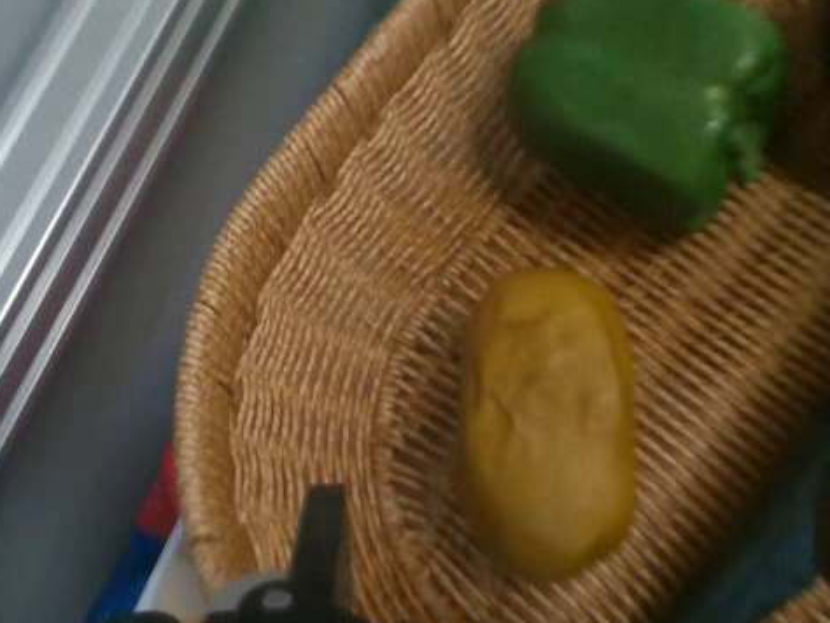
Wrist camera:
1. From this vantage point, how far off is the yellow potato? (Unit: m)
About 0.316 metres.
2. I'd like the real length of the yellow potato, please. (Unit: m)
About 0.096 metres.
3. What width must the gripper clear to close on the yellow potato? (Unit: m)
About 0.052 metres.
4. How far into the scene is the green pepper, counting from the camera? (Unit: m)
About 0.327 metres.
